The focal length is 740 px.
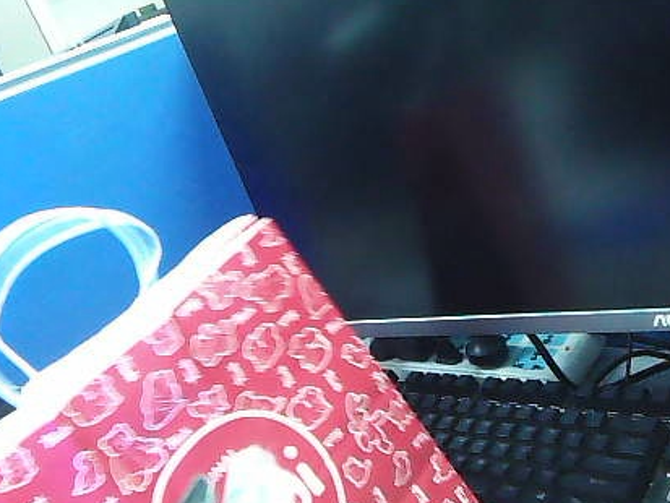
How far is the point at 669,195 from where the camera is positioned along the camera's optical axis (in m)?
0.439

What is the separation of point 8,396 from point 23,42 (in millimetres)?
3025

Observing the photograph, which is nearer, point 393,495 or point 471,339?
point 393,495

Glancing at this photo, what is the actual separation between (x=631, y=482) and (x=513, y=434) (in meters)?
0.106

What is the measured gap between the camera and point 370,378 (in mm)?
483

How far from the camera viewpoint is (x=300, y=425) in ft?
1.464

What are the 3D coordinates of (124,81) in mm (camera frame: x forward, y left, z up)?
(820, 241, 194)

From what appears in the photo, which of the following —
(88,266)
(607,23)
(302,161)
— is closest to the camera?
(607,23)

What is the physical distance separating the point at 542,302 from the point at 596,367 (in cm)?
15.3

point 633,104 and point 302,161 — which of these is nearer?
point 633,104

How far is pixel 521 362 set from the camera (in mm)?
702

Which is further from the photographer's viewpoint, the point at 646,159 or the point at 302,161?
the point at 302,161

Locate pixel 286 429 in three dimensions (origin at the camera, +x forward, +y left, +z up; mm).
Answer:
(440, 29, -104)

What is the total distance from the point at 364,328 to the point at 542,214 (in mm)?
202

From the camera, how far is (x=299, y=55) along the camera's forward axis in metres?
0.528

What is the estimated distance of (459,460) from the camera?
1.996ft

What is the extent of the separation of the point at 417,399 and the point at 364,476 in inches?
9.44

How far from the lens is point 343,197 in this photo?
576 mm

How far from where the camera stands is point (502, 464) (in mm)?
583

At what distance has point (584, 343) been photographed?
0.682 m

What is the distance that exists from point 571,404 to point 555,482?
82mm

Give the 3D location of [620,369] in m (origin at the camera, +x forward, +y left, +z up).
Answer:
(0.635, -0.233, -0.095)

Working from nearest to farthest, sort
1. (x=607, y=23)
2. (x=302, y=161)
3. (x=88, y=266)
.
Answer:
(x=607, y=23) < (x=302, y=161) < (x=88, y=266)
